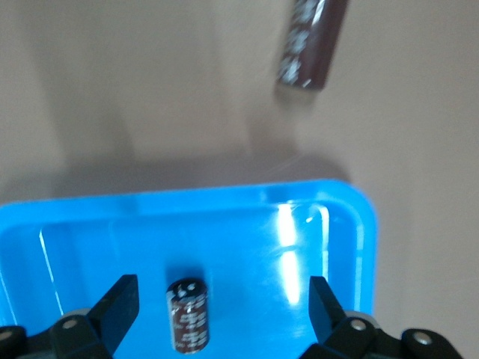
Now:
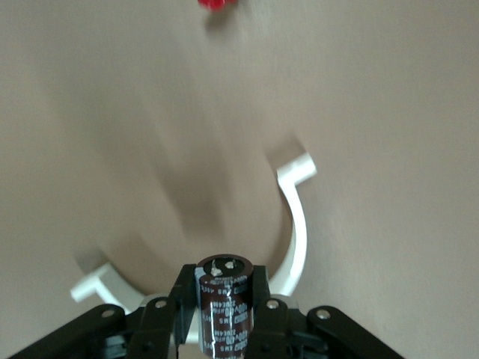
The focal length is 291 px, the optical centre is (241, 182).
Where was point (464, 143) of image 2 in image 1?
out of view
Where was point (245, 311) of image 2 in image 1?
moved
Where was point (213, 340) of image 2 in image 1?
moved
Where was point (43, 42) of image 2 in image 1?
out of view
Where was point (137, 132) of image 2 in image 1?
out of view
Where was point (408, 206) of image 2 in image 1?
out of view
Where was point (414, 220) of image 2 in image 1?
out of view
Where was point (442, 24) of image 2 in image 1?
out of view
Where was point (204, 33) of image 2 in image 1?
out of view
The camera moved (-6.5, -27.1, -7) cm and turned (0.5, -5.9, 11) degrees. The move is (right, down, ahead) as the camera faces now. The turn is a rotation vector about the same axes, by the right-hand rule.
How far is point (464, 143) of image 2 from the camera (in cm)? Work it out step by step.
Same point in image 1: out of view, so can't triangulate
Estimated depth ≈ 20.0 cm
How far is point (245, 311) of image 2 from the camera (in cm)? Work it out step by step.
Same point in image 1: it moved, so can't triangulate
Estimated depth ≈ 14.3 cm
